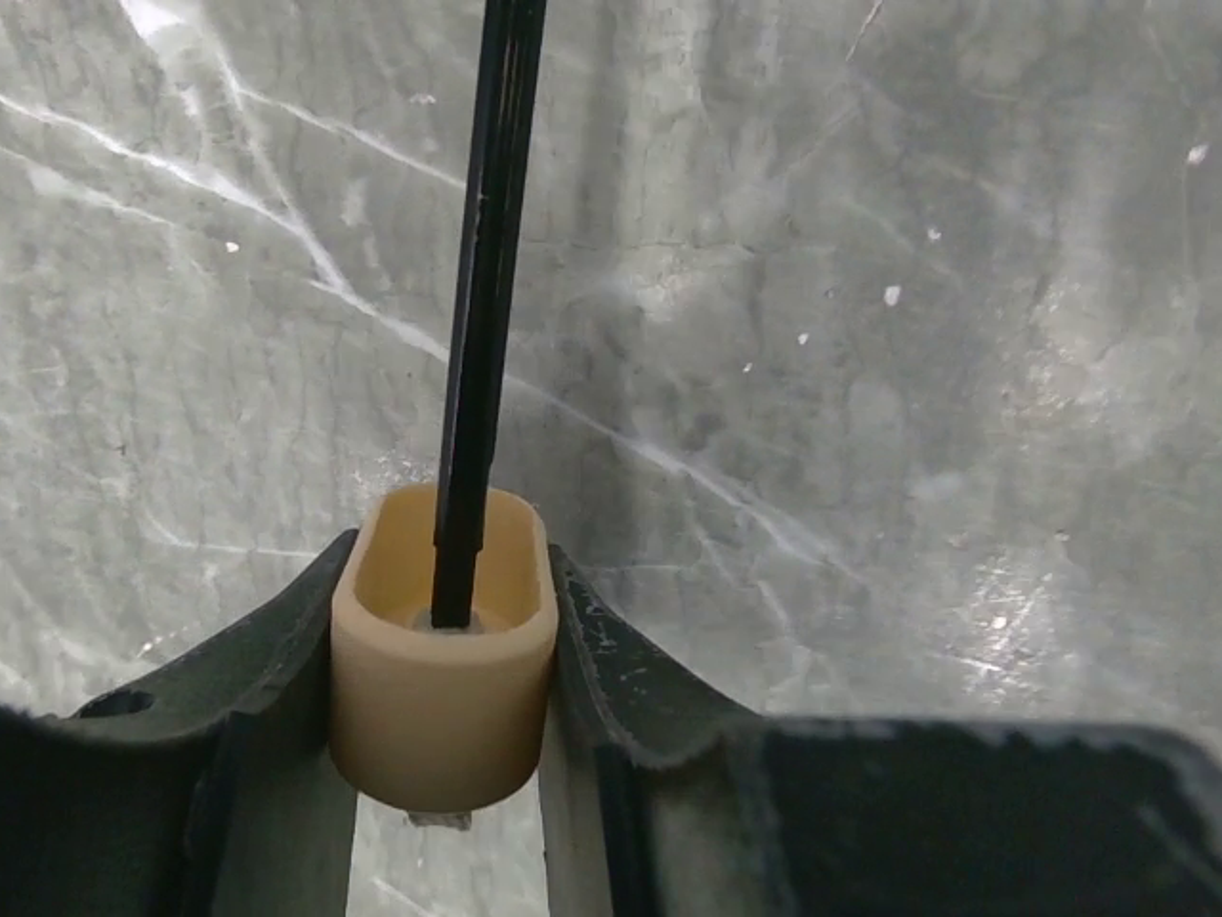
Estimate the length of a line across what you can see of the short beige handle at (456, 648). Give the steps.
Actual span ≈ 2.6 cm
Opposite edges: (332, 647), (552, 650)
Span in pixels = sqrt((552 - 332)^2 + (650 - 647)^2) = 220 px
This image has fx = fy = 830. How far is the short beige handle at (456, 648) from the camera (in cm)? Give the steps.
Depth = focal length * actual span / span in pixels = 830 * 2.6 / 220 = 9.8 cm
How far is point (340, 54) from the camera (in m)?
0.153
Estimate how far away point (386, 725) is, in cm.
9.8
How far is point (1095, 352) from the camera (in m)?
0.131
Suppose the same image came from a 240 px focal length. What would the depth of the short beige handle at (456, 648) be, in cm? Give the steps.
Depth = focal length * actual span / span in pixels = 240 * 2.6 / 220 = 2.8 cm
